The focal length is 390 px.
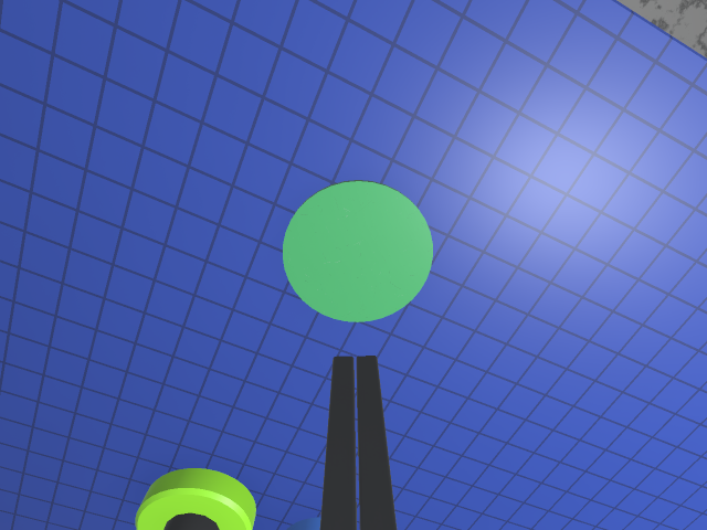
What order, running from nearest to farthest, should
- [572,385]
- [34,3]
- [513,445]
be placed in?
[34,3], [572,385], [513,445]

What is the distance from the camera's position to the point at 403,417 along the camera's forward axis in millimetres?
289

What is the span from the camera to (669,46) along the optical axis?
0.654 feet

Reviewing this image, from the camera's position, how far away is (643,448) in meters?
0.307

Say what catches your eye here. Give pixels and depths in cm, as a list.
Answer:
- coaster (357,251): 23.4 cm

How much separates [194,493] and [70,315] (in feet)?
0.513

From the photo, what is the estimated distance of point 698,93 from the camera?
0.683 feet

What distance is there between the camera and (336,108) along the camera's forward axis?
0.207 metres

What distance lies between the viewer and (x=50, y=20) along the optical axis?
189 mm

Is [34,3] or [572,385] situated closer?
[34,3]

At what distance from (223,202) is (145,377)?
142 mm

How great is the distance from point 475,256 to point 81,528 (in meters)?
0.391

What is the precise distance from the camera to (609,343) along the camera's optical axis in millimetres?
268

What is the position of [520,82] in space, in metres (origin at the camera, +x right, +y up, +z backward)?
(0.088, 0.097, -0.204)

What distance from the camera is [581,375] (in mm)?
278

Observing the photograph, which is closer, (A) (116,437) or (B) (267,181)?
(B) (267,181)

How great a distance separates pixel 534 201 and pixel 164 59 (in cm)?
21.6

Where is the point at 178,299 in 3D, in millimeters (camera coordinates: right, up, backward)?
(-112, -22, -248)
